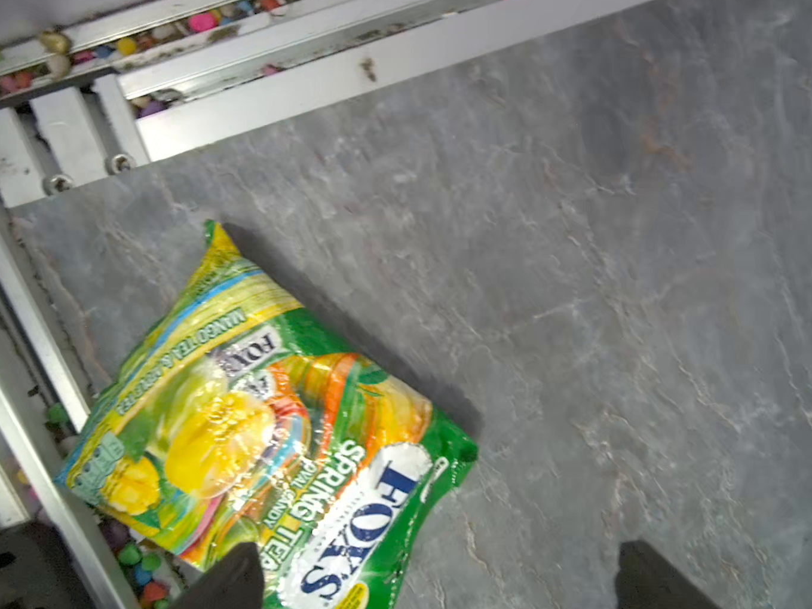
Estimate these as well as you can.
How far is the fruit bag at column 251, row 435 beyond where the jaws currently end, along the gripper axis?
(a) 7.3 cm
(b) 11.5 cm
(a)
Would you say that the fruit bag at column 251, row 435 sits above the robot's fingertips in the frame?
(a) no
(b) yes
(b)
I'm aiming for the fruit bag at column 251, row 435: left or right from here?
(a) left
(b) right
(a)
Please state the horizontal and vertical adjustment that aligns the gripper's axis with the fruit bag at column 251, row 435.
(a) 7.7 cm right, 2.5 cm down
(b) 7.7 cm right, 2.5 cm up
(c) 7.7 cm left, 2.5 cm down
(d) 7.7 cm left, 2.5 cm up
(c)
